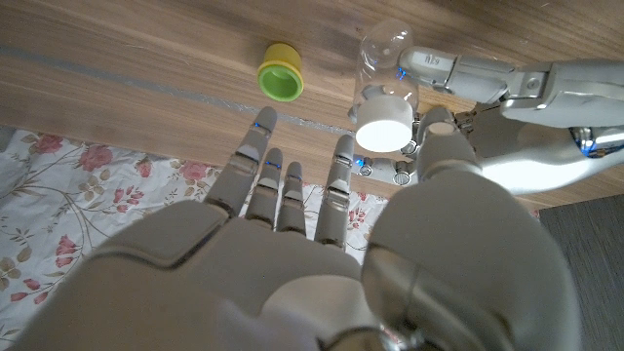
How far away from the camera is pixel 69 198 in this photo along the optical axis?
1.513ft

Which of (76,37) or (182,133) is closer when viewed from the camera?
(76,37)

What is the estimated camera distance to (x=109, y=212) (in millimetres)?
480

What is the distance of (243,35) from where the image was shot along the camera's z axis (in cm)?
24.0

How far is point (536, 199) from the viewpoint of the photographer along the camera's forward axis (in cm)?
62.9

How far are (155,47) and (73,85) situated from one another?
18.5 centimetres

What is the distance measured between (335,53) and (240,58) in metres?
0.12

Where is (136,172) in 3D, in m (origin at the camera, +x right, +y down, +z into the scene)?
(-0.429, -0.024, 0.516)

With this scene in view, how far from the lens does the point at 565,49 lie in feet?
0.75

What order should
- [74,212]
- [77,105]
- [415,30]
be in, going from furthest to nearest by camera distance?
[74,212], [77,105], [415,30]

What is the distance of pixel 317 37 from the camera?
0.24 meters

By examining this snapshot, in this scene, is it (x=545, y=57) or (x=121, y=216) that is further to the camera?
(x=121, y=216)

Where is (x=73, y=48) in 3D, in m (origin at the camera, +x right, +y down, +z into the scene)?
(-0.299, -0.154, 0.268)

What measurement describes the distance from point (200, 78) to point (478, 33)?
335 mm

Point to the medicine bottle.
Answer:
(383,58)

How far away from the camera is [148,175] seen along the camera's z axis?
0.52 meters

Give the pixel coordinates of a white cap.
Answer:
(383, 123)

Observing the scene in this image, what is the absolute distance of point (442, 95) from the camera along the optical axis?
29.7 cm
